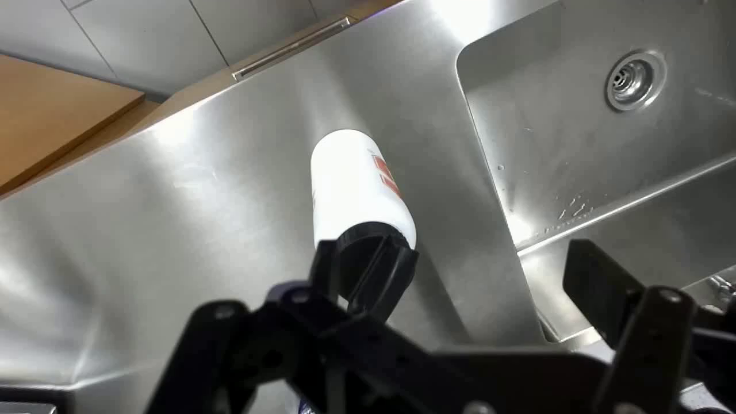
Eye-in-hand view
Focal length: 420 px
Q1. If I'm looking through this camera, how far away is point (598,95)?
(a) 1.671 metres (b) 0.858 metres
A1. b

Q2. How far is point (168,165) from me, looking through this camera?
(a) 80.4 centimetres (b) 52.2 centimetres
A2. b

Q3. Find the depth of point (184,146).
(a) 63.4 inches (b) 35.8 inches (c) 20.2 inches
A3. c

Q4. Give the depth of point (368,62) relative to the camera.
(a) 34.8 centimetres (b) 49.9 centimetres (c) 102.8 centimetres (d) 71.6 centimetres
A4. b

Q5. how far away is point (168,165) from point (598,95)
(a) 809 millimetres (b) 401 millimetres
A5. a

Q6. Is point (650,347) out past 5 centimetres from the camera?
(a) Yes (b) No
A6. a

